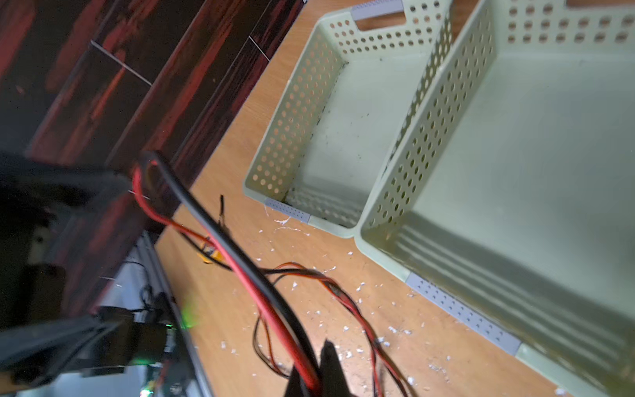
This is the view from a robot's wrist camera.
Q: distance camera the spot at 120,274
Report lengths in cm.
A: 66.8
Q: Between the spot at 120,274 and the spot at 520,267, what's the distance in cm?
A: 82.8
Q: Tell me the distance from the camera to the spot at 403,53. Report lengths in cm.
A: 40.4
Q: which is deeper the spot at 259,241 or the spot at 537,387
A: spot at 259,241
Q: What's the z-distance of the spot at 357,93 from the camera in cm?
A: 43.6
